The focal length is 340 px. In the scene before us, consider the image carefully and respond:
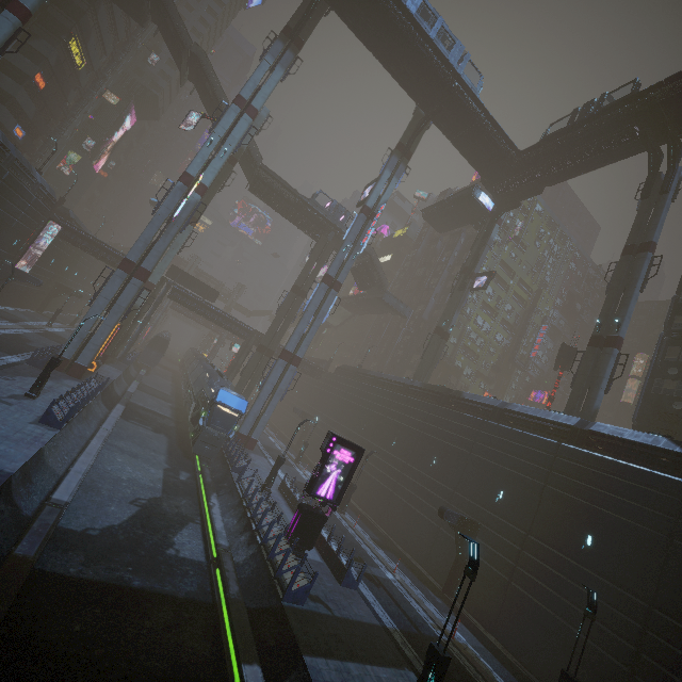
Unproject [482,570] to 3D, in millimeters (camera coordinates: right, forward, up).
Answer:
(8967, 21656, -14584)

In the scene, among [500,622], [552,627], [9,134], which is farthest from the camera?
[9,134]

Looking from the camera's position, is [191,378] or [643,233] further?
[191,378]

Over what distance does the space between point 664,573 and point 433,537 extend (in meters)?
13.5

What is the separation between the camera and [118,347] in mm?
43062

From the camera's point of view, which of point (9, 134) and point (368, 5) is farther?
point (9, 134)

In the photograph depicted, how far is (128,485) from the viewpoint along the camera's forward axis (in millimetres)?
17609

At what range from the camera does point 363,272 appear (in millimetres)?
52250

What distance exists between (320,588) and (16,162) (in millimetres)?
39418

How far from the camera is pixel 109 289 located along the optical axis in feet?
89.6

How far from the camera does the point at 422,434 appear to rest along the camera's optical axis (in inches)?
1244

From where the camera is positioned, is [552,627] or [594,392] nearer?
[552,627]

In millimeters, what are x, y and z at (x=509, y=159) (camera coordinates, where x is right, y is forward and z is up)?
(19364, 39094, 20830)

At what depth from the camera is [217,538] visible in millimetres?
15516

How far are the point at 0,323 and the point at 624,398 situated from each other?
102 metres

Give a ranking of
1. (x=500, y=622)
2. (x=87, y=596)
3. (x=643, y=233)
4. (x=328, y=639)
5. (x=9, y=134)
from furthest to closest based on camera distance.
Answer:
(x=9, y=134), (x=643, y=233), (x=500, y=622), (x=328, y=639), (x=87, y=596)

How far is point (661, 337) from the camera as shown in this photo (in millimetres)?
28547

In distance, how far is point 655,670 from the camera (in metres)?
14.3

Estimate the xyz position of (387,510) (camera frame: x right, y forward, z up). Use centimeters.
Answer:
(416, 3059, -1525)

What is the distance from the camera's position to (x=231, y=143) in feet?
101

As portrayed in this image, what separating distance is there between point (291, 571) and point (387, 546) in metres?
14.3

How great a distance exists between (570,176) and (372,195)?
2180 centimetres

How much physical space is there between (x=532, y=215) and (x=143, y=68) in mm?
80219
